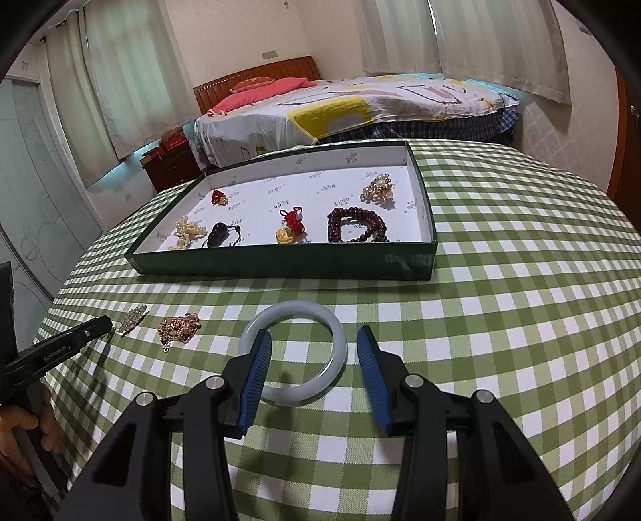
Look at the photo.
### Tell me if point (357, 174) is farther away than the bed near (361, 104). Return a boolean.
False

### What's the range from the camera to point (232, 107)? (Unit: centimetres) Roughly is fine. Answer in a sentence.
The estimated depth of point (232, 107) from the camera is 157 cm.

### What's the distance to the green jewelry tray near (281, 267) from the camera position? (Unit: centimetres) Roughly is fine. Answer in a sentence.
Measured from the camera, the green jewelry tray near (281, 267) is 18 cm away.

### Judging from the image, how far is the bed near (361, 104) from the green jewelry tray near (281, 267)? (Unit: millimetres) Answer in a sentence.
The actual distance between the bed near (361, 104) and the green jewelry tray near (281, 267) is close to 538 mm.

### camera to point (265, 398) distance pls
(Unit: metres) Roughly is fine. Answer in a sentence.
Along the camera's viewing axis, point (265, 398) is 0.13 m out.

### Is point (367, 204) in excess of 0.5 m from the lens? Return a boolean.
False

